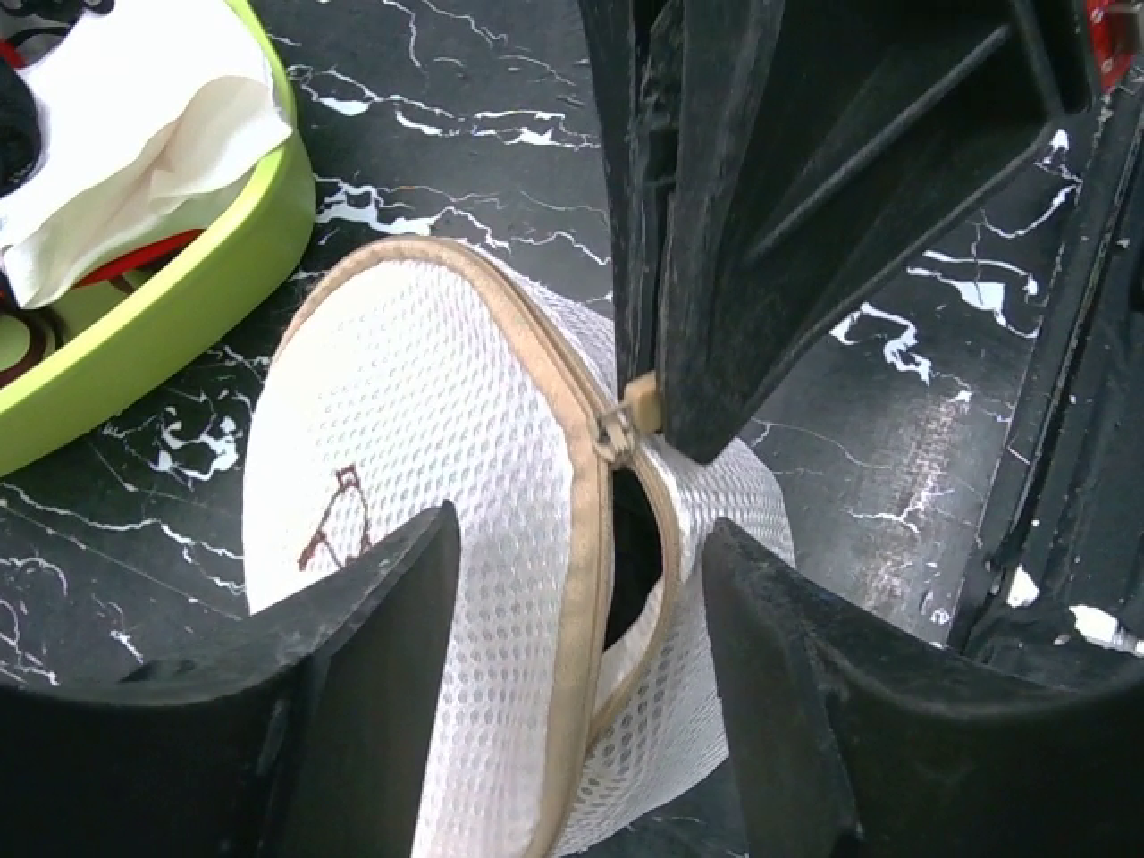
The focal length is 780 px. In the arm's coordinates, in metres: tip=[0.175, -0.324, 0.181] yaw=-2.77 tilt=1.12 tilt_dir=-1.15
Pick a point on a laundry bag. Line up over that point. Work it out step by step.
Laundry bag: at (440, 388)
Spot straight below the gripper: (576, 533)
Gap right in the image: about -0.030 m
Gap up in the image: about 0.032 m
Image right, in the arm's axes = (cos(yaw), sin(yaw)) = (cos(-2.77), sin(-2.77)) = (-0.932, -0.363)
Image up, in the arm's axes = (-sin(yaw), cos(yaw)) = (0.363, -0.932)
Move = gap right * image right + gap up * image up = -0.030 * (-0.932, -0.363) + 0.032 * (0.363, -0.932) = (0.040, -0.019) m
Goal = tip + move = (0.175, -0.324) + (0.040, -0.019) = (0.215, -0.343) m
Length of the move = sqrt(0.040^2 + (-0.019)^2) = 0.044 m
Lined up before moving (within 0.02 m)? 0.044 >= 0.02, so no
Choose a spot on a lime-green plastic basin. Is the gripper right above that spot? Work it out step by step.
Lime-green plastic basin: at (181, 311)
Spot straight below the gripper: (576, 533)
Gap right in the image: about -0.172 m
Gap up in the image: about 0.102 m
Image right, in the arm's axes = (cos(yaw), sin(yaw)) = (cos(-2.77), sin(-2.77)) = (-0.932, -0.363)
Image up, in the arm's axes = (-sin(yaw), cos(yaw)) = (0.363, -0.932)
Move = gap right * image right + gap up * image up = -0.172 * (-0.932, -0.363) + 0.102 * (0.363, -0.932) = (0.197, -0.033) m
Goal = tip + move = (0.175, -0.324) + (0.197, -0.033) = (0.372, -0.357) m
Length of the move = sqrt(0.197^2 + (-0.033)^2) = 0.200 m
Lined up (within 0.02 m)? 0.200 >= 0.02, so no
